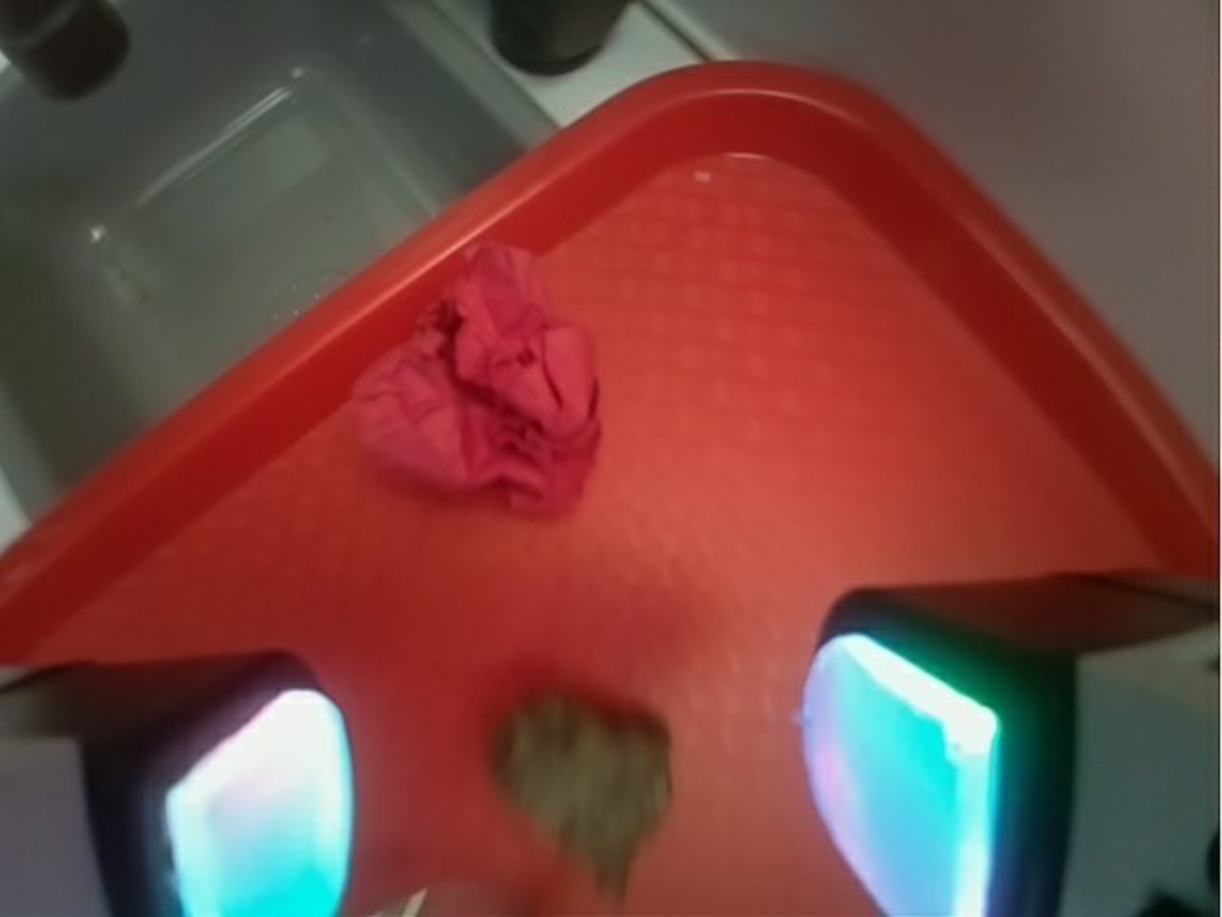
The rock sits 10.7 centimetres from the camera.
To grasp the rock, the gripper must open about 3.1 centimetres.
